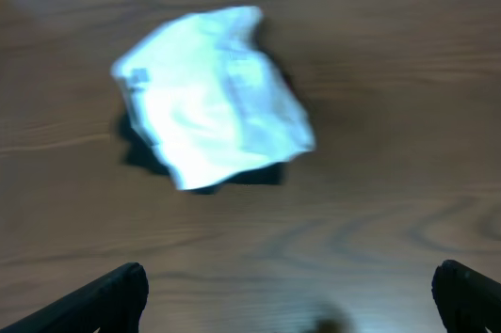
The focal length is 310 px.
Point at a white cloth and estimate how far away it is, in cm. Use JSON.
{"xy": [218, 118], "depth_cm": 35.6}
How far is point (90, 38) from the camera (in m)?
0.570
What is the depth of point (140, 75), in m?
0.353
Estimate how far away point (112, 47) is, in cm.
55.9
